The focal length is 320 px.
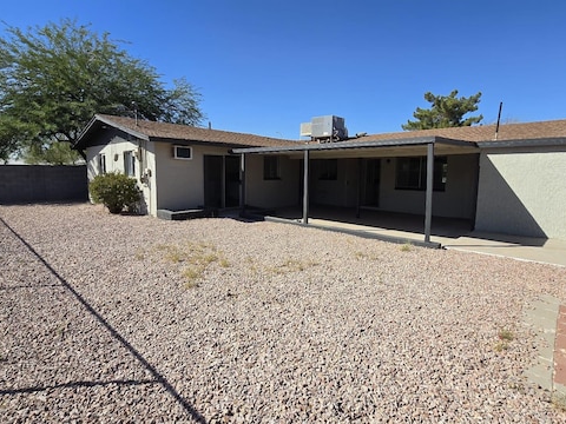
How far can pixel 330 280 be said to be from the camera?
4.70 m

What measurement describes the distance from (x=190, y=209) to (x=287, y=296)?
8004 mm

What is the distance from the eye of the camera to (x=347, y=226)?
29.7 feet

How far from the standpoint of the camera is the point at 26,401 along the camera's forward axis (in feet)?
7.03

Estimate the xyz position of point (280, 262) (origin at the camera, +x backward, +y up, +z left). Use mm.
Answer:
(-5660, -875, 53)

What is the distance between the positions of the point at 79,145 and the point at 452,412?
17705 mm

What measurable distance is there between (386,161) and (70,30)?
1939cm

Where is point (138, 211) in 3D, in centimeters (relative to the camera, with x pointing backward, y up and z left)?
(-1154, 2, 515)

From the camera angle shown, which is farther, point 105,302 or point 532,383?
point 105,302

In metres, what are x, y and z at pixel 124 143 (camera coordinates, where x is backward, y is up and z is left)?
(-12.00, 2.55, 5.88)

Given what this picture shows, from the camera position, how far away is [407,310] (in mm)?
3721

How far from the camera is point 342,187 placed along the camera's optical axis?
13.8m

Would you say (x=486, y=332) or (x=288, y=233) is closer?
(x=486, y=332)

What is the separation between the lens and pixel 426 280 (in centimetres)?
473

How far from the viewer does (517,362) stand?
2.71 metres

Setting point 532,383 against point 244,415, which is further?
point 532,383

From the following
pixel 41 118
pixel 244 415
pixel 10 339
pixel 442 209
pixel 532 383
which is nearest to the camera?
pixel 244 415

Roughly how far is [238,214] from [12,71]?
15.5 m

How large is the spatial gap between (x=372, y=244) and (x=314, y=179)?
784 cm

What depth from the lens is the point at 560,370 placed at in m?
2.60

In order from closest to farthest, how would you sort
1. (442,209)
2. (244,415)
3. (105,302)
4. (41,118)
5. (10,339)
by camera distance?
(244,415) < (10,339) < (105,302) < (442,209) < (41,118)

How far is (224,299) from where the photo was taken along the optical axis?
396 cm

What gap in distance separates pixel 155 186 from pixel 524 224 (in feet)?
34.0
